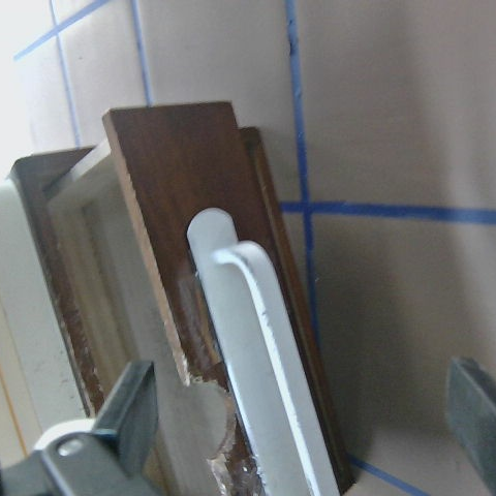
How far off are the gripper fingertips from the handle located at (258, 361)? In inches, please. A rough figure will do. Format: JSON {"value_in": 4}
